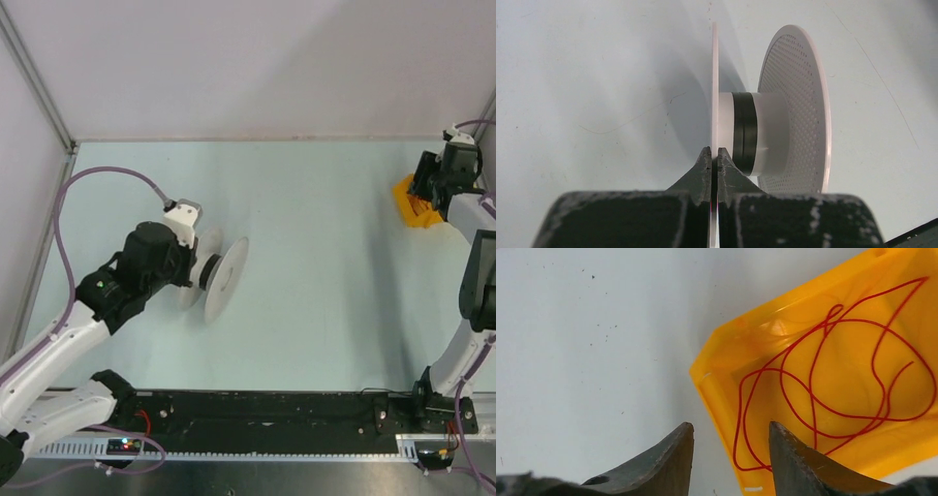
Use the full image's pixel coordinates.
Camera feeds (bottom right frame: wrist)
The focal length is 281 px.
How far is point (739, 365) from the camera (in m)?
0.242
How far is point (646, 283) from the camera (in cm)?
27.5
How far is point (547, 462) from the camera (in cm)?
28.6
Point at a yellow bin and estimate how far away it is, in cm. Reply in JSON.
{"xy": [719, 389], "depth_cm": 21.2}
